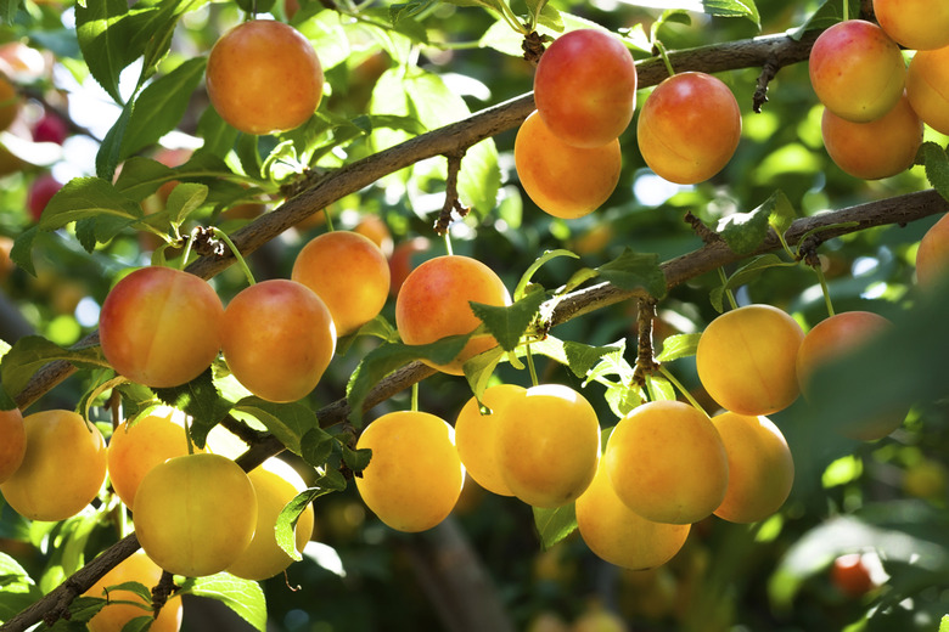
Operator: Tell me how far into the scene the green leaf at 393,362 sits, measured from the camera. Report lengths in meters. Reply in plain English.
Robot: Its depth is about 0.348 m.
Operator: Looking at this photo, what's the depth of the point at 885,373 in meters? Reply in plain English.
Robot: Looks like 0.199 m.
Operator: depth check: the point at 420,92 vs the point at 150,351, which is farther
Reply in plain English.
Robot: the point at 420,92
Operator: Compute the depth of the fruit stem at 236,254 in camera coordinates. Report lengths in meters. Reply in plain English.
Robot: About 0.386 m.
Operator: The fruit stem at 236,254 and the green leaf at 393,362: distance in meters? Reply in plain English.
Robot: Estimated: 0.066 m.
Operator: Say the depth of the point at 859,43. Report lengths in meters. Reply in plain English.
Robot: The depth is 0.373 m.
